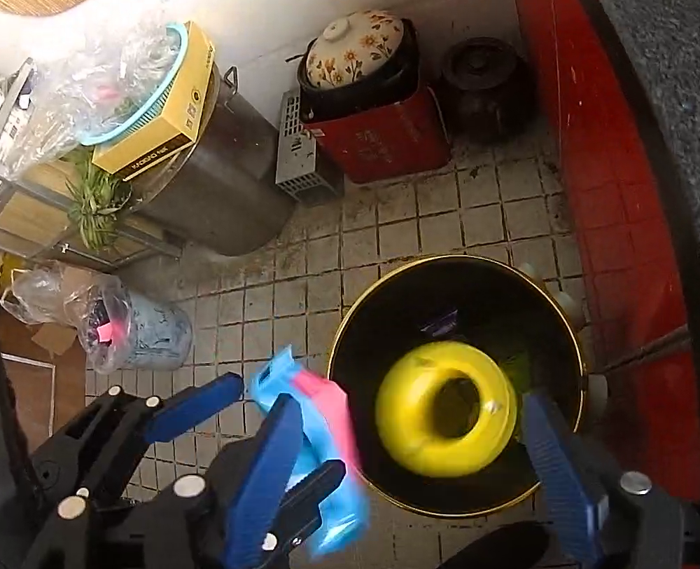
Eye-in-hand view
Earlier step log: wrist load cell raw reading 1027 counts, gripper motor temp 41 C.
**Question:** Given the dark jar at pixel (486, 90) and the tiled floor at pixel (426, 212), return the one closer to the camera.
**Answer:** the dark jar

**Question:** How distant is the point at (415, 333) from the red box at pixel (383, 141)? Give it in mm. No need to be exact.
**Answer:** around 508 millimetres

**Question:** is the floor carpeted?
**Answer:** No, the floor is covered in square tiles.

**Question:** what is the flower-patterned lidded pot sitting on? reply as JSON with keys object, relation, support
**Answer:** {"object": "flower-patterned lidded pot", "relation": "on", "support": "red box"}

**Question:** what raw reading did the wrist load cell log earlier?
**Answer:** The wrist load cell logged 1027 counts.

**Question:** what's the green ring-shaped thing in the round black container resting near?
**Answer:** The ring-shaped thing is yellow, not green, and it's near the middle of the container.

